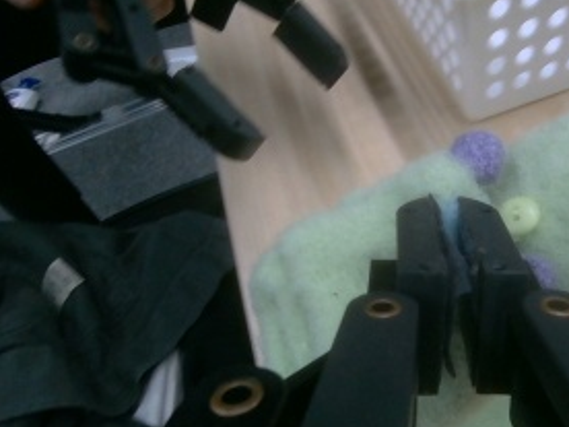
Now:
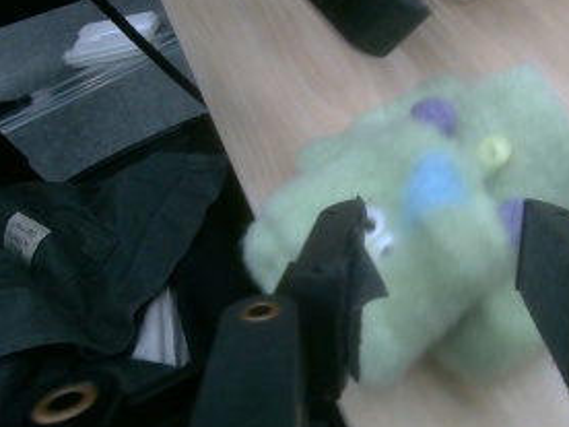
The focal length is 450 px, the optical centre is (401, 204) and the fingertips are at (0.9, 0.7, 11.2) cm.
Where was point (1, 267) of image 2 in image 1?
[32, 320]
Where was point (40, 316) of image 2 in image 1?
[55, 378]
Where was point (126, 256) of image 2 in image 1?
[144, 313]
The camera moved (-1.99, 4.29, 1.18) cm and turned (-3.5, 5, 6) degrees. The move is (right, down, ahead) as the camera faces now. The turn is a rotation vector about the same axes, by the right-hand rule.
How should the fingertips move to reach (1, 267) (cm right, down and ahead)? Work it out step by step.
In image 1: (32, 320)
Lens distortion: small
Without the rotation = (32, 320) rotated by (3.5, -5, -6) degrees = (-17, 341)
Shift in y = 341 - 267 = 74 px
Pixels from centre = 341 - 204 = 137 px
Depth = (focal length × move down - pixels from centre × move ahead) / shift = (450 × 4.29 - 137 × 1.18) / 74 = (1930.5 - 161.66) / 74 = 1768.84 / 74 = 23.9 cm
Right of the camera ≈ -21.5 cm
Down from the camera ≈ 3.4 cm
From the fingertips = (right, down, depth) - fingertips = (-21.5, 3.4, 23.9) - (0.9, 0.7, 11.2) = (-22.4, 2.7, 12.7) cm
Would closing now pinch that exact spot? no
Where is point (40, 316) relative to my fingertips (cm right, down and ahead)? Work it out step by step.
In image 1: (55, 378)
Lens distortion: small
Without the rotation = (55, 378) rotated by (3.5, -5, -6) degrees = (18, 397)
Shift in y = 397 - 316 = 81 px
Pixels from centre = 397 - 204 = 193 px
Depth = (focal length × move down - pixels from centre × move ahead) / shift = (450 × 4.29 - 193 × 1.18) / 81 = (1930.5 - 227.74) / 81 = 1702.76 / 81 = 21.0 cm
Right of the camera ≈ -17.0 cm
Down from the camera ≈ 5.3 cm
From the fingertips = (right, down, depth) - fingertips = (-17.0, 5.3, 21.0) - (0.9, 0.7, 11.2) = (-17.9, 4.6, 9.8) cm
Would closing now pinch that exact spot? no
